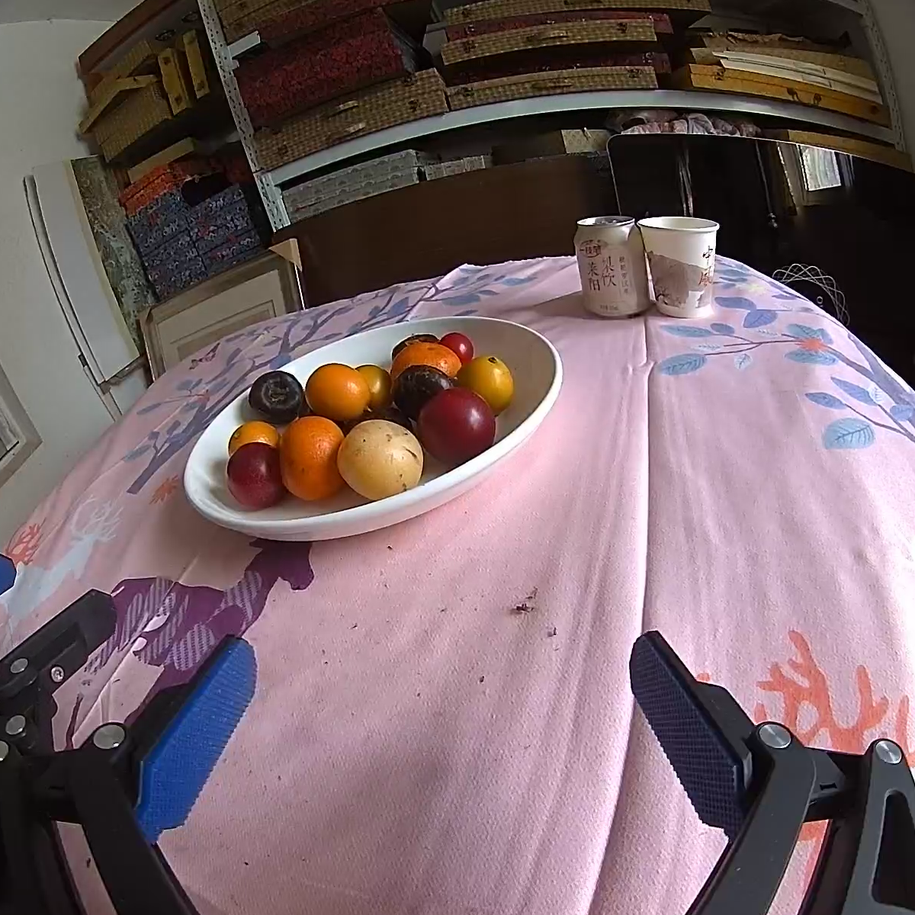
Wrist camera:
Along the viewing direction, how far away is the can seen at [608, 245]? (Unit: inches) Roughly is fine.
13 in, roughly.
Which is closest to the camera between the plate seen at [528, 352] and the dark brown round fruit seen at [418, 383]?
The closer one is the dark brown round fruit.
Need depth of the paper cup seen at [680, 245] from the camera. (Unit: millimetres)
Looks like 305 mm.
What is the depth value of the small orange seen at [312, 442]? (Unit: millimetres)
The camera is 236 mm from the small orange seen at [312, 442].
